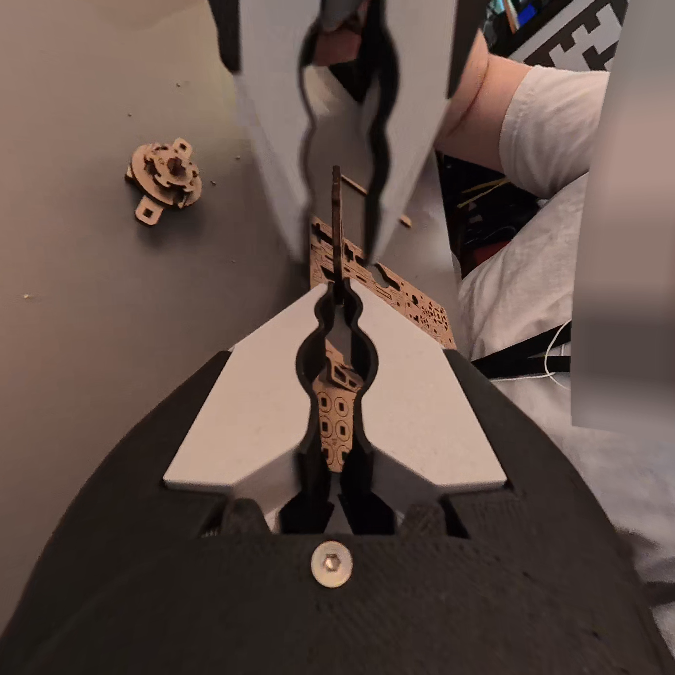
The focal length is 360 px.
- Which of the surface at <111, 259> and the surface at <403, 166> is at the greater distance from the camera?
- The surface at <111, 259>.
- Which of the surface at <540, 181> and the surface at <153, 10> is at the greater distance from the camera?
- The surface at <540, 181>.
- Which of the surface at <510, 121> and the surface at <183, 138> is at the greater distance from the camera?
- The surface at <510, 121>.
